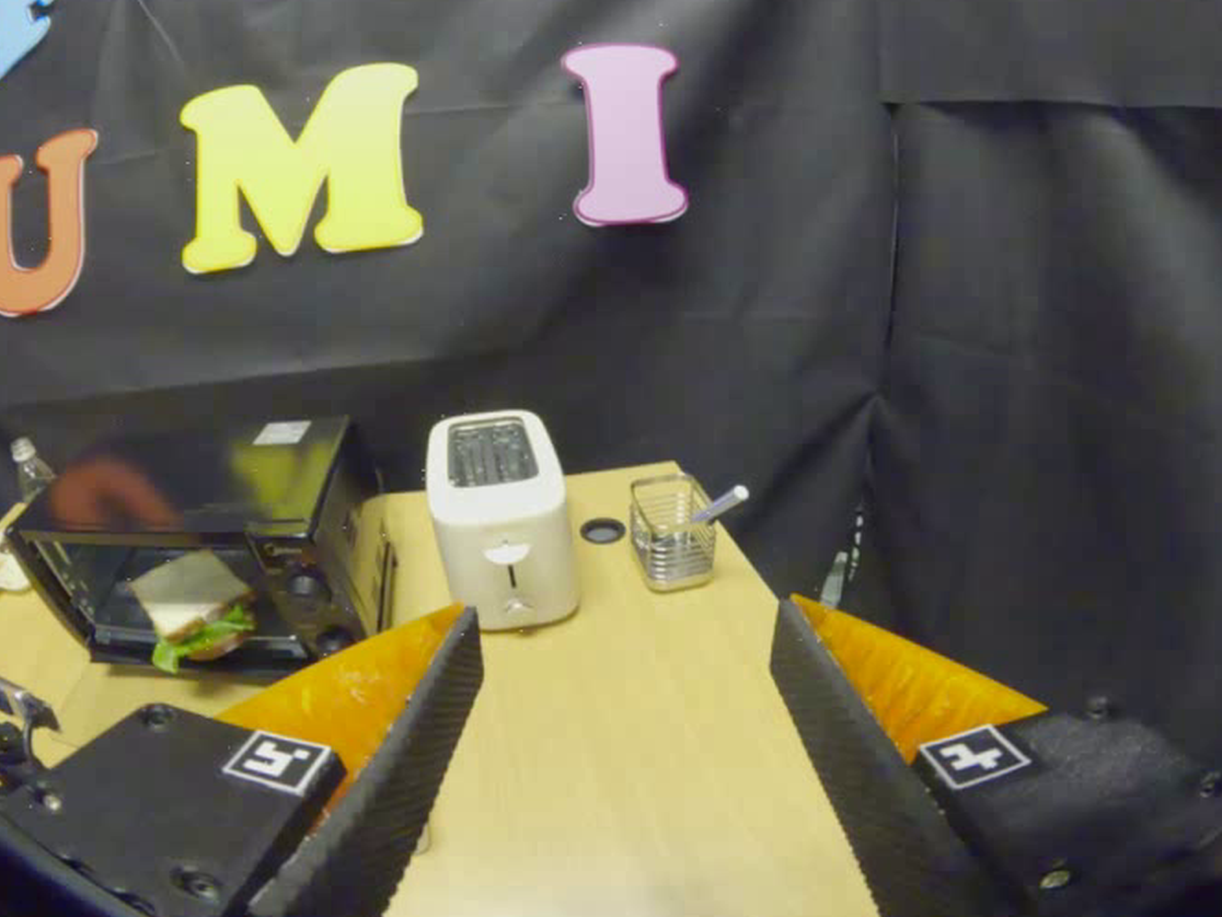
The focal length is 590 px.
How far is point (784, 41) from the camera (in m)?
0.781
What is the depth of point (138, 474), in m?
0.446
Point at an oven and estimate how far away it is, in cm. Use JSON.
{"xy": [201, 536], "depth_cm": 36.7}
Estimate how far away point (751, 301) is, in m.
0.910
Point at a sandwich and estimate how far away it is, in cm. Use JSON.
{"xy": [195, 608], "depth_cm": 37.6}
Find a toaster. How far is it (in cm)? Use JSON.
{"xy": [503, 520], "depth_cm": 47.8}
